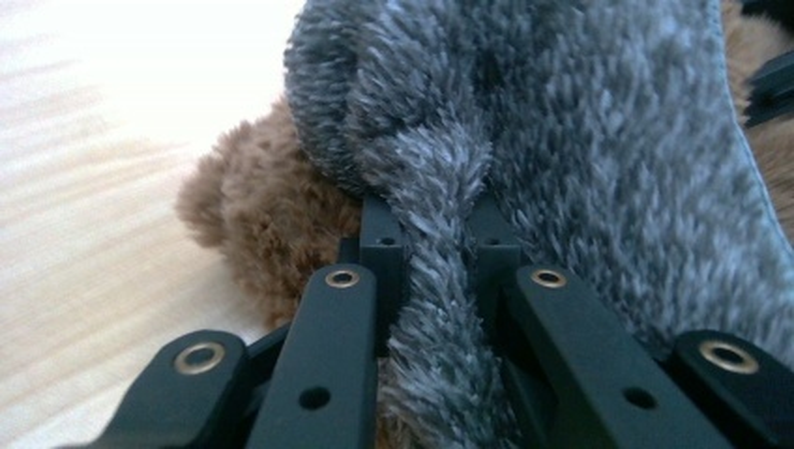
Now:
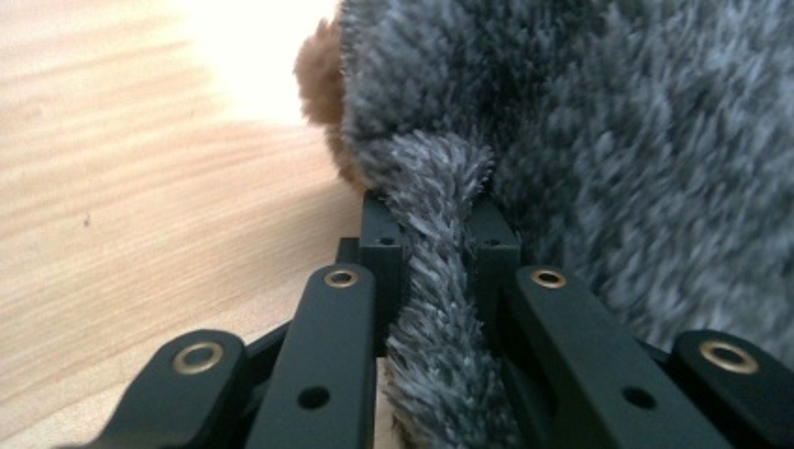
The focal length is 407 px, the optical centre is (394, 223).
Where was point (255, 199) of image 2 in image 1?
[158, 210]
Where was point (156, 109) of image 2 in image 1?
[43, 131]
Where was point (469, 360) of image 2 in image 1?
moved
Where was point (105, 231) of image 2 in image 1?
[0, 255]
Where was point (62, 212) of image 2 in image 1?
out of view
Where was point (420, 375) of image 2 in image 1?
moved
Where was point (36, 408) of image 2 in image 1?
out of view
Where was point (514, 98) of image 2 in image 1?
moved
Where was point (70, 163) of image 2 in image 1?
out of view
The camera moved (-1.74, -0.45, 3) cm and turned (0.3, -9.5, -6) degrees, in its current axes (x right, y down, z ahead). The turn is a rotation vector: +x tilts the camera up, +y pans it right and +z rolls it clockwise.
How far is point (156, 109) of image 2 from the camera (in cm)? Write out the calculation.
Same point in image 1: (43, 131)
Lens distortion: small
With the camera's turn undone = (43, 131) rotated by (-0.3, 9.5, 6) degrees = (157, 115)
Shift in y = 115 − 109 = 6 px, too small to triangulate
Estimated depth ≈ 22.5 cm
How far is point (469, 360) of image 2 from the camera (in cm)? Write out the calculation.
Same point in image 1: it moved, so can't triangulate
Estimated depth ≈ 7.9 cm
